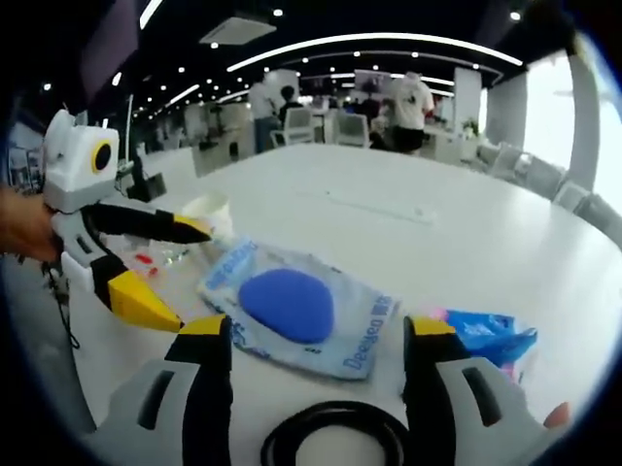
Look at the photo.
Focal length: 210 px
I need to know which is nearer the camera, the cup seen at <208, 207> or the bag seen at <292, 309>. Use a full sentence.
In this photo, of the cup seen at <208, 207> and the bag seen at <292, 309>, the one closer to the camera is the bag.
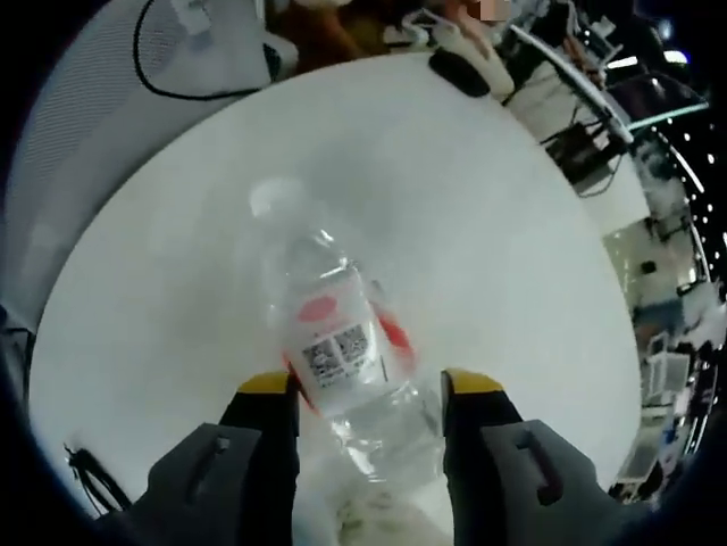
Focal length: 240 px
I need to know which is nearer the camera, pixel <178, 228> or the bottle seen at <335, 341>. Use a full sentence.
In this photo, of pixel <178, 228> and the bottle seen at <335, 341>, the one closer to the camera is the bottle seen at <335, 341>.
